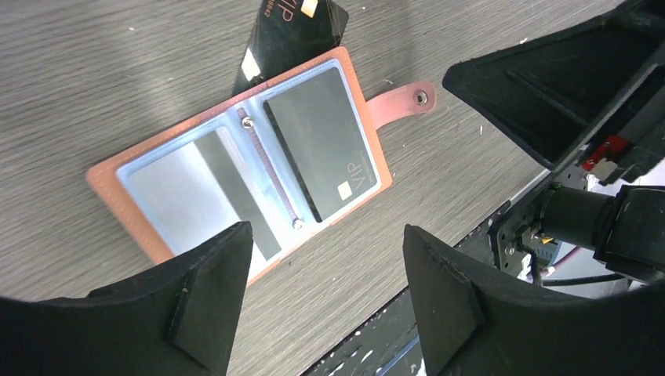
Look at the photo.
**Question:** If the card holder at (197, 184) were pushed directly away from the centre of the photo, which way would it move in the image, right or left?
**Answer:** left

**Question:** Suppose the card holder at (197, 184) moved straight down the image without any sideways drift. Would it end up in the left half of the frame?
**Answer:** yes

